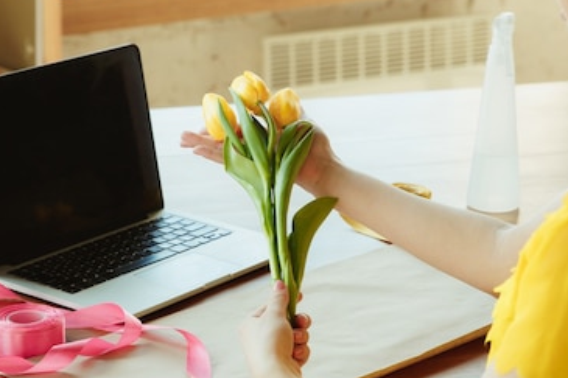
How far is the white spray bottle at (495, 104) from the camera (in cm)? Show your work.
Opposite edges: (504, 12), (504, 220)
Real size ~ 25.7 cm
Apparent size = 220 - 12 = 208 px
Focal length ~ 1330 px
Distance = focal length * real size / apparent size = 1330 * 25.7 / 208 = 164.3 cm
